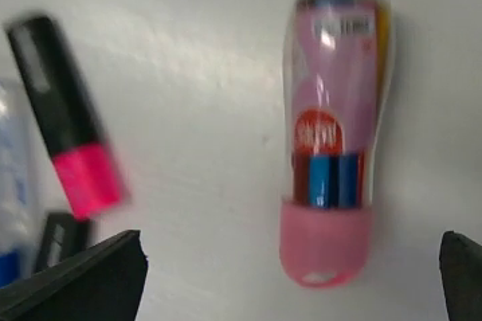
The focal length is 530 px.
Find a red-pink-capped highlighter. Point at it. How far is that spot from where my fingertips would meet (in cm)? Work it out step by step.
Where the fingertips would meet: at (290, 245), depth: about 14.9 cm
Red-pink-capped highlighter: at (62, 106), depth: about 26.1 cm
Ahead = object depth - fingertip depth = 26.1 - 14.9 = 11.2 cm
Right of the fingertips: about -11.8 cm
Down from the fingertips: about -5.4 cm
Distance = sqrt(ahead^2 + right^2 + down^2) = sqrt(11.2^2 + (-11.8)^2 + (-5.4)^2) = 17.1 cm
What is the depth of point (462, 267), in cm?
12.8
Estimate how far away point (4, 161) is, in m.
0.281
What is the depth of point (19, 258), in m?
0.282
